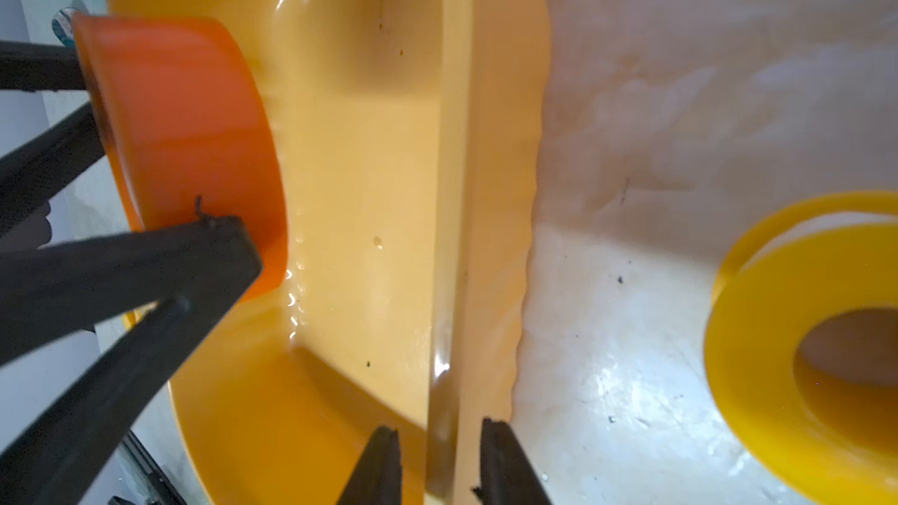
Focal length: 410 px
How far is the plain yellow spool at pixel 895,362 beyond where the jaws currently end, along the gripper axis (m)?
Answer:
0.006 m.
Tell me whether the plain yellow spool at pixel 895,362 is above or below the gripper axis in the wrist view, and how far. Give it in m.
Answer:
Up by 0.020 m.
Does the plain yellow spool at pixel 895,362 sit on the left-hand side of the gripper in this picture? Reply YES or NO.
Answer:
NO.
